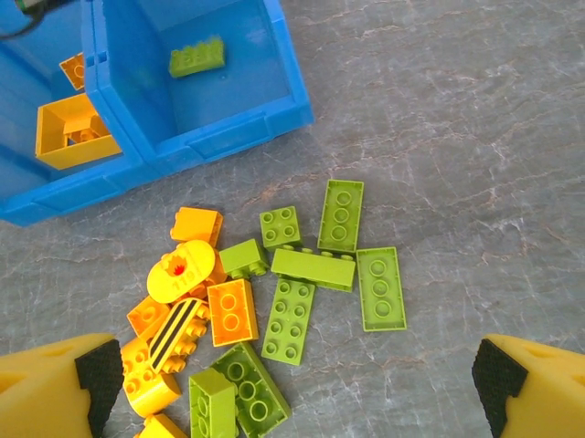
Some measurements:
Imagine a barrier running down the right edge of the frame. Which would be nearer to it sideways, the orange four-stud brick at (231, 312) or the smaller orange brick at (75, 68)? Format: JSON

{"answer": "the orange four-stud brick"}

As the wrist camera sees it, which direction, left or right, takes the gripper away from contact with the orange four-stud brick at (231, 312)? Format: JSON

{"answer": "right"}

If the gripper ignored the item closer to the image's top edge, which of the smaller orange brick at (75, 68) or the orange four-stud brick at (231, 312) would it pick? Format: JSON

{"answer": "the orange four-stud brick"}

Would tapping the smaller orange brick at (75, 68) from the left move it closer to the middle of the image? Format: JSON

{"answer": "yes"}

